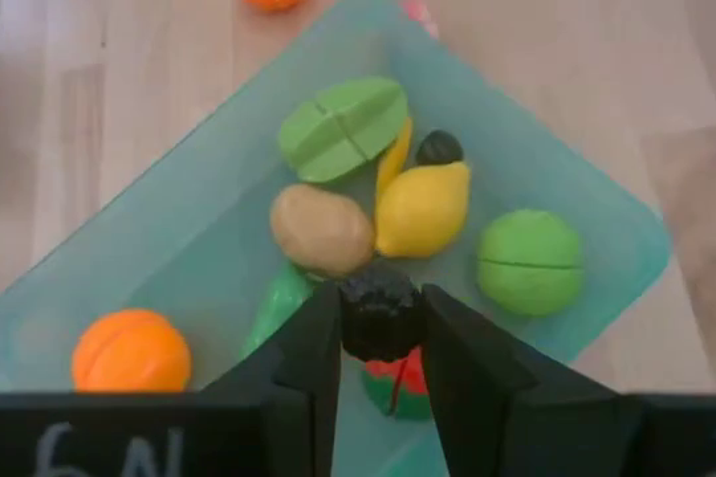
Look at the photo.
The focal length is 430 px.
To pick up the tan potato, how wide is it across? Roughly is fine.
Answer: approx. 6 cm
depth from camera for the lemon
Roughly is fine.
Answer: approx. 21 cm
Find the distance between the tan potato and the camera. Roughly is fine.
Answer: approx. 21 cm
